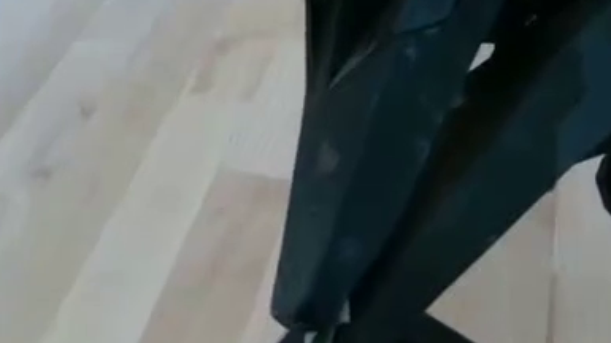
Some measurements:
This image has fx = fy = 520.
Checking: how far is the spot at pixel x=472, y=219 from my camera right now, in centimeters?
6.7cm.
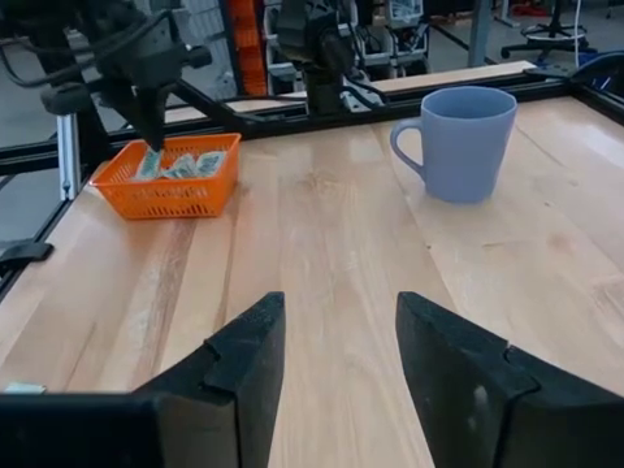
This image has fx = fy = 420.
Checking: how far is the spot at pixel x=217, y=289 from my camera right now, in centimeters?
38.4cm.
